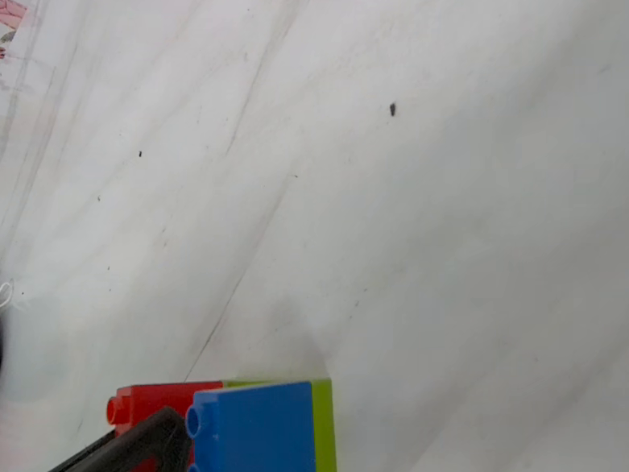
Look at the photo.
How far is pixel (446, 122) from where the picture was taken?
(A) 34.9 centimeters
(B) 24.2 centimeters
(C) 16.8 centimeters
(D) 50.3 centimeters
C

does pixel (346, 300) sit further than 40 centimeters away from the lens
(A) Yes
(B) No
B

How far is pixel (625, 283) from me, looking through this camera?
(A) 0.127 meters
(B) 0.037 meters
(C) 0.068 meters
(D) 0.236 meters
A

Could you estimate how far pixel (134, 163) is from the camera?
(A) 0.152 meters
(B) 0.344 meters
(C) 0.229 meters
B

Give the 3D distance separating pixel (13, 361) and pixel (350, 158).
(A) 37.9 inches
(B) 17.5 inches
B

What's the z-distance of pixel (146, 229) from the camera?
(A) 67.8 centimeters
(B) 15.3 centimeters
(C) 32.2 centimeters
C

